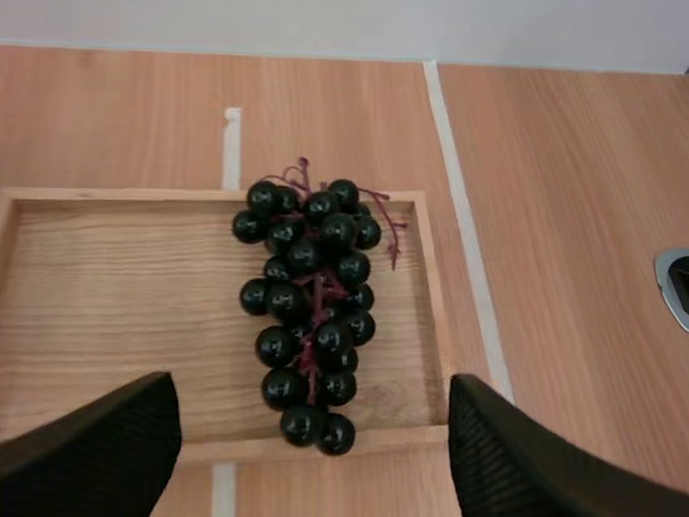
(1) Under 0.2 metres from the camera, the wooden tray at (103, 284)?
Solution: No
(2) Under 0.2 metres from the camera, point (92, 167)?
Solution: No
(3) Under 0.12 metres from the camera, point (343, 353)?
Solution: No
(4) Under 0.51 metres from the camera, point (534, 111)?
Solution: Yes
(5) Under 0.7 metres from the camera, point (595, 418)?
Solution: Yes
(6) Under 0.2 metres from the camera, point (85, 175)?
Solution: No
